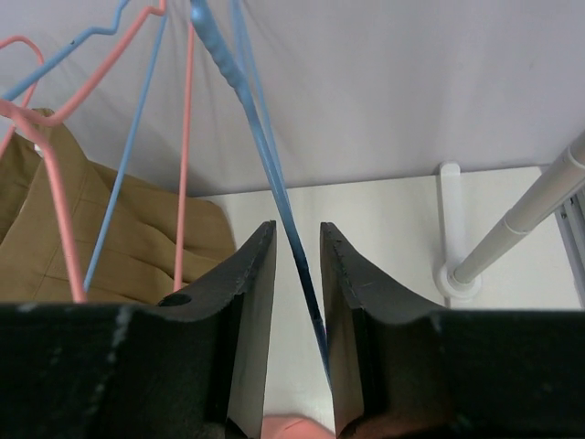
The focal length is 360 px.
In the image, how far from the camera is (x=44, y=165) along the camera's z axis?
1.124 ft

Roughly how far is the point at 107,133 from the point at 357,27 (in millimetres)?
354

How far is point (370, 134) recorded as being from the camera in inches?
19.04

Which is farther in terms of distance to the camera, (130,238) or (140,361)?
(130,238)

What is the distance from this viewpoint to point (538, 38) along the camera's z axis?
0.34m

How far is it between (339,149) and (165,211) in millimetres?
263

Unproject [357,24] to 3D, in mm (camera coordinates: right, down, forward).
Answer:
(56, -181, 325)

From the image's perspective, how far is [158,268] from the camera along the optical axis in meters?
0.48

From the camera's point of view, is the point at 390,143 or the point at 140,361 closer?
the point at 140,361

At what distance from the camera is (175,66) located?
373 millimetres

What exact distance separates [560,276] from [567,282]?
1.1 centimetres

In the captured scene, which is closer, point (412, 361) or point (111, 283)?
point (412, 361)

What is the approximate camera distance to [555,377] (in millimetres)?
39

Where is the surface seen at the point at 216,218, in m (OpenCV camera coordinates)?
(-0.138, -0.006, 0.614)

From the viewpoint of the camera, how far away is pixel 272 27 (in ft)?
1.08

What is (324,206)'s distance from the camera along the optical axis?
0.64m

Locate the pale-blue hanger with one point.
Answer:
(265, 155)

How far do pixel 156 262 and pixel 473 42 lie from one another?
443 mm
